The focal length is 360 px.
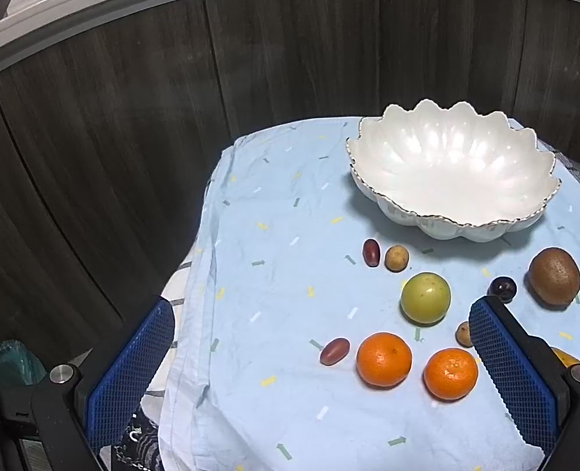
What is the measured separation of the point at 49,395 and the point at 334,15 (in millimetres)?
811

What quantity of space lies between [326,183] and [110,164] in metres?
0.385

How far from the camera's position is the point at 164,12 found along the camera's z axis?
48.7 cm

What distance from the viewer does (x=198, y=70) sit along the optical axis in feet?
1.919

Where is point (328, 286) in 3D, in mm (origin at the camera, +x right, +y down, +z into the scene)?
(39, 54, 372)

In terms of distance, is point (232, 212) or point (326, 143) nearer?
point (232, 212)

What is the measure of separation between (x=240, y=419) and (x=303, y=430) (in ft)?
0.175

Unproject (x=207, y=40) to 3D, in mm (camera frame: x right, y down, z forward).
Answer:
(-153, -339, 560)

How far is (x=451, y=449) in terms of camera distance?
0.229 metres

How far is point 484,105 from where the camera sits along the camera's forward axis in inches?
25.25

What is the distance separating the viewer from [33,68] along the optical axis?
0.406 meters

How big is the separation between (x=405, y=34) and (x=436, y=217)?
59.5cm

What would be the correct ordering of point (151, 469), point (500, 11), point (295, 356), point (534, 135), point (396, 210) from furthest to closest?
point (500, 11) > point (534, 135) > point (396, 210) > point (295, 356) > point (151, 469)

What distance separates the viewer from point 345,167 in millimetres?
520

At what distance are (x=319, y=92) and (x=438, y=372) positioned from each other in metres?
0.677

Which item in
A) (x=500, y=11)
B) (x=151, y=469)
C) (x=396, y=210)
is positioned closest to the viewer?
(x=151, y=469)

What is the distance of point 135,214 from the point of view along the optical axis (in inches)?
26.19

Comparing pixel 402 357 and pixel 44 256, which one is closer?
pixel 402 357

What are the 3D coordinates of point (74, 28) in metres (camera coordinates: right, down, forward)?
(-0.342, -0.302, 0.414)

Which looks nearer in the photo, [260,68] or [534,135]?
[534,135]

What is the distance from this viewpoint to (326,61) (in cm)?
73.4

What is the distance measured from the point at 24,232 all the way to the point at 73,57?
1.047ft

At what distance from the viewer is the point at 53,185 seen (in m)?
0.530
